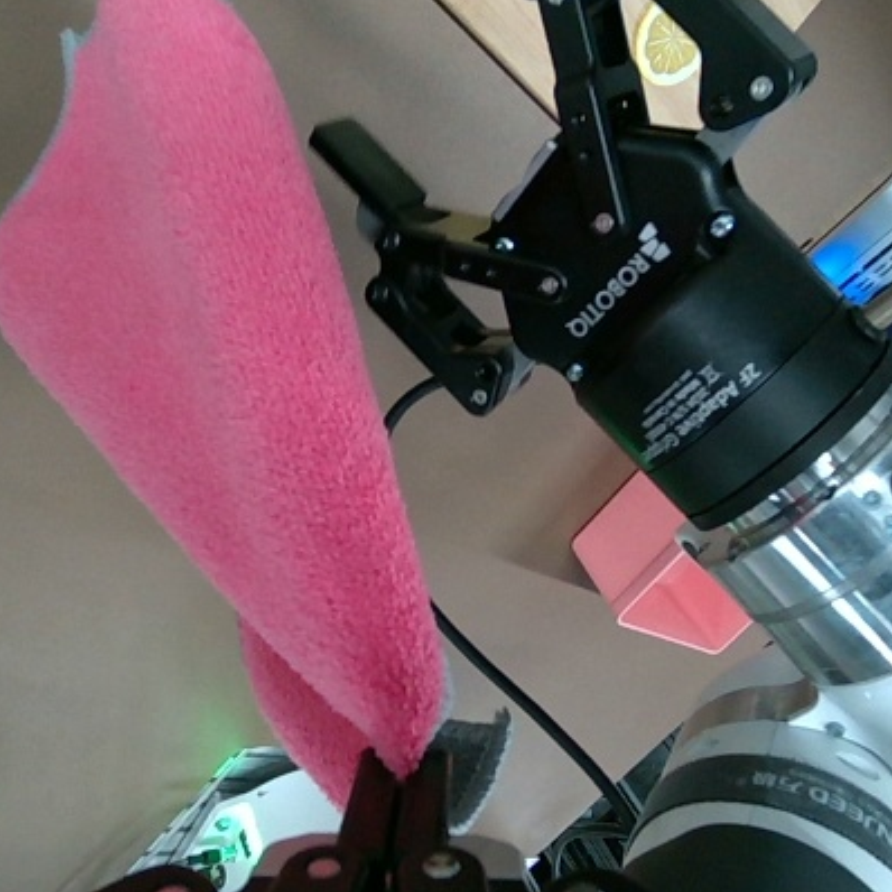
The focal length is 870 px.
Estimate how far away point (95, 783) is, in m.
0.774
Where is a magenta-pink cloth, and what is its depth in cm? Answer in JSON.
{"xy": [164, 283], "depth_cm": 16.3}
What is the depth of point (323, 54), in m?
0.464
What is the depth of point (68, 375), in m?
0.177
